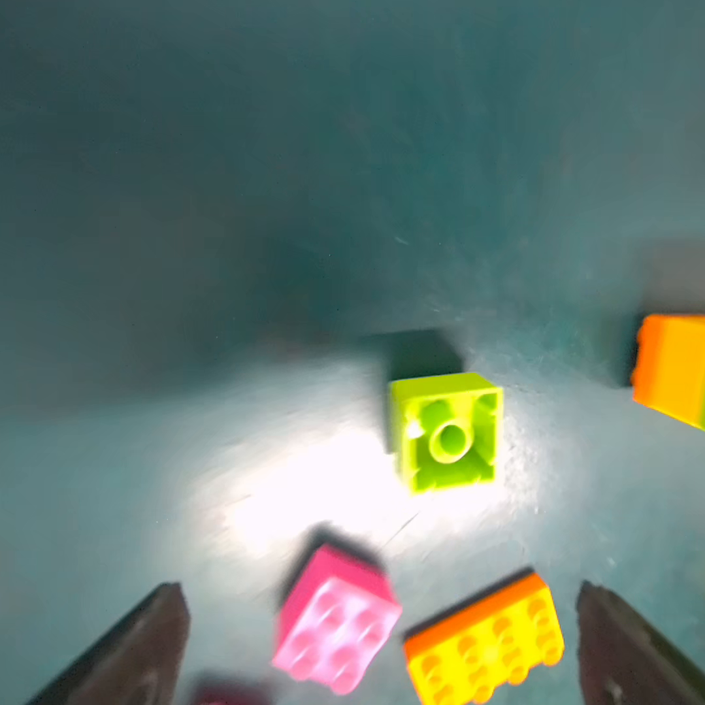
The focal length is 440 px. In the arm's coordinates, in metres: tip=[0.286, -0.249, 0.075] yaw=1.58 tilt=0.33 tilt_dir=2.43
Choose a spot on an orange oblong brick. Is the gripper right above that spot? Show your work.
Orange oblong brick: at (481, 649)
Spot straight below the gripper: (344, 472)
Error right in the image ~ 0.051 m
Error up in the image ~ -0.072 m
Image right, in the arm's axes = (cos(yaw), sin(yaw)) = (cos(1.58), sin(1.58)) = (-0.009, 1.000)
Image up, in the arm's axes = (-sin(yaw), cos(yaw)) = (-1.000, -0.009)
Move = error right * image right + error up * image up = 0.051 * (-0.009, 1.000) + (-0.072) * (-1.000, -0.009) = (0.072, 0.052) m
Target = tip + move = (0.286, -0.249) + (0.072, 0.052) = (0.358, -0.197) m
Distance to move = sqrt(0.072**2 + 0.052**2) = 0.089 m
Lined up (within 0.02 m)? 0.089 >= 0.02, so no
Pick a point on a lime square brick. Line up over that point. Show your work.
Lime square brick: at (446, 409)
Spot straight below the gripper: (344, 472)
Error right in the image ~ 0.030 m
Error up in the image ~ 0.027 m
Image right, in the arm's axes = (cos(yaw), sin(yaw)) = (cos(1.58), sin(1.58)) = (-0.009, 1.000)
Image up, in the arm's axes = (-sin(yaw), cos(yaw)) = (-1.000, -0.009)
Move = error right * image right + error up * image up = 0.030 * (-0.009, 1.000) + 0.027 * (-1.000, -0.009) = (-0.027, 0.030) m
Target = tip + move = (0.286, -0.249) + (-0.027, 0.030) = (0.259, -0.219) m
Distance to move = sqrt((-0.027)**2 + 0.030**2) = 0.040 m
Lined up already (within 0.02 m)? 0.040 >= 0.02, so no
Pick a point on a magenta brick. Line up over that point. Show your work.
Magenta brick: at (342, 611)
Spot straight below the gripper: (344, 472)
Error right in the image ~ -0.004 m
Error up in the image ~ -0.040 m
Image right, in the arm's axes = (cos(yaw), sin(yaw)) = (cos(1.58), sin(1.58)) = (-0.009, 1.000)
Image up, in the arm's axes = (-sin(yaw), cos(yaw)) = (-1.000, -0.009)
Move = error right * image right + error up * image up = -0.004 * (-0.009, 1.000) + (-0.040) * (-1.000, -0.009) = (0.040, -0.004) m
Target = tip + move = (0.286, -0.249) + (0.040, -0.004) = (0.326, -0.253) m
Distance to move = sqrt(0.040**2 + (-0.004)**2) = 0.040 m
Lined up already (within 0.02 m)? 0.040 >= 0.02, so no
